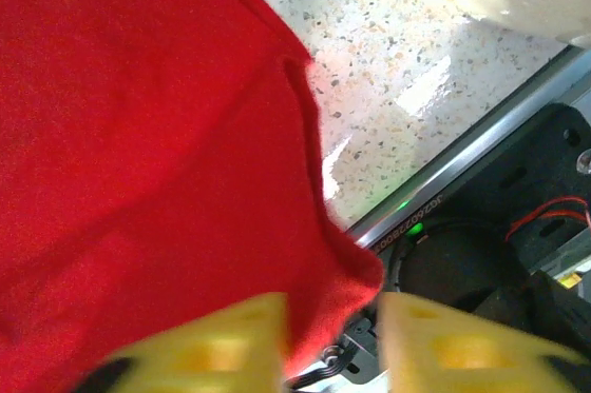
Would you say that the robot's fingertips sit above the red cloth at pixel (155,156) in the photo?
No
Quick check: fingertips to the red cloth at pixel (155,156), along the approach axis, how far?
10.9 centimetres
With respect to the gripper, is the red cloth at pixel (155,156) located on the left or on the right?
Left
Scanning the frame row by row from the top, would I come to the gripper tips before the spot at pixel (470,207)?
No
